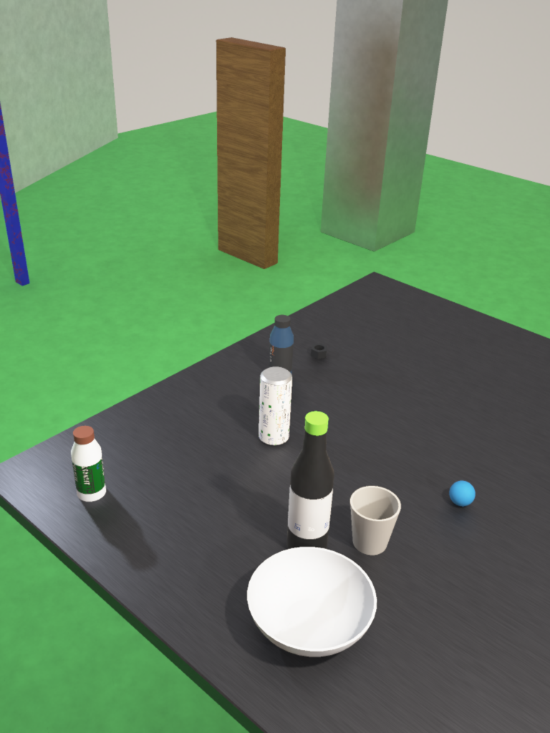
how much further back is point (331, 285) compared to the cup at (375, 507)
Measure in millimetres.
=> Seen from the camera, point (331, 285) lies further off than the cup at (375, 507) by about 2757 millimetres.
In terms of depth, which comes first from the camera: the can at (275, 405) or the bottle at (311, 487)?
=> The nearer to the camera, of the can at (275, 405) and the bottle at (311, 487), is the bottle.
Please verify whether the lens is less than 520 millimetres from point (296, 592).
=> No
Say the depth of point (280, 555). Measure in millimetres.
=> Point (280, 555) lies at roughly 1000 millimetres from the camera.
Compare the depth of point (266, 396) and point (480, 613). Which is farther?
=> Between point (266, 396) and point (480, 613), the greater distance from the camera belongs to point (266, 396).
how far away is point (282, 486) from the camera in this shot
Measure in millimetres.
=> The camera's distance to point (282, 486) comes out to 1191 millimetres.
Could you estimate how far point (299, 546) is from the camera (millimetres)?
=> Seen from the camera, point (299, 546) lies at a depth of 1053 millimetres.
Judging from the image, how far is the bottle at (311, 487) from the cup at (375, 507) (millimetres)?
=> Between the bottle at (311, 487) and the cup at (375, 507), the distance is 152 millimetres.
